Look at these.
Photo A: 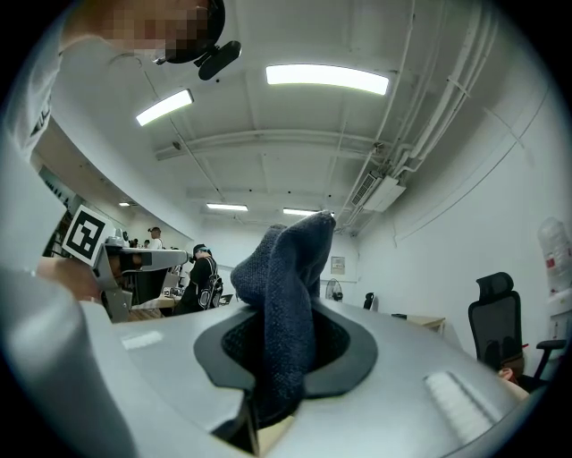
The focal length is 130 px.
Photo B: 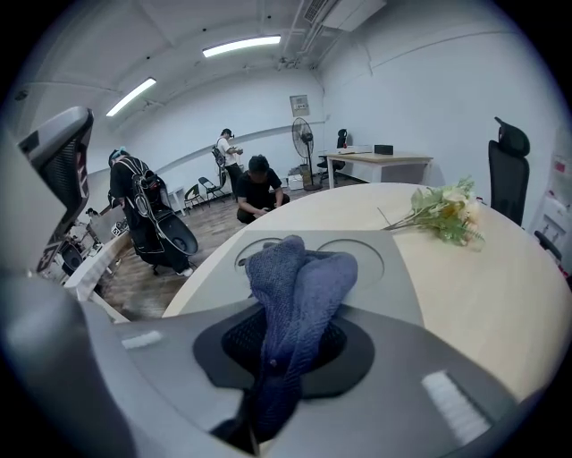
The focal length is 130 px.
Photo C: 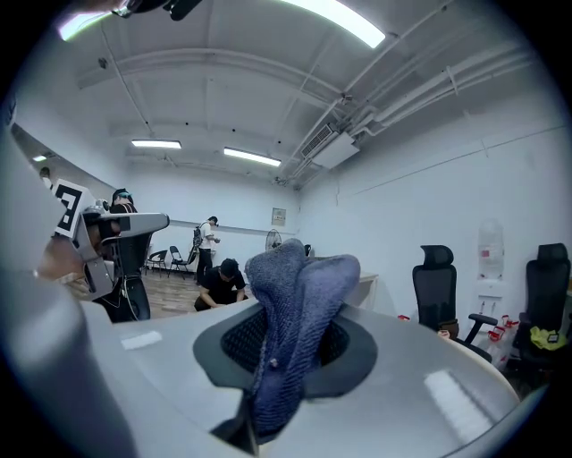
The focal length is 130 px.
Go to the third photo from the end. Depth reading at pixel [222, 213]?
4.43 metres.
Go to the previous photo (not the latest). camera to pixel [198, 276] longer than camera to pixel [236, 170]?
No.
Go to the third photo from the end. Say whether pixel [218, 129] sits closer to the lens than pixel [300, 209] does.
Yes.
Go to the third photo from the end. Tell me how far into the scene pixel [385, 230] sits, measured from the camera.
2.78 metres.
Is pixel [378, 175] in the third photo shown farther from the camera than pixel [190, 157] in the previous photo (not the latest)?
No.
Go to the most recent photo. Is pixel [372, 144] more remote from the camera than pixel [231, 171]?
No.
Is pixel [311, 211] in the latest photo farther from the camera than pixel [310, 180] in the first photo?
Yes.
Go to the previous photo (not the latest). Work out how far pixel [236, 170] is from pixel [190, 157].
1.62 metres.
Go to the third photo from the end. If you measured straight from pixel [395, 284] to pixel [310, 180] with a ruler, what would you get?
2.93 metres.
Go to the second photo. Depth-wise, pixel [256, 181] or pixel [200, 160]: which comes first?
Pixel [256, 181].
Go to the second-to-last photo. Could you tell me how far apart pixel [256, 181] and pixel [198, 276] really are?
1.27 metres.
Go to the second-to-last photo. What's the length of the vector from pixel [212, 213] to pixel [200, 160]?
1.63 metres.
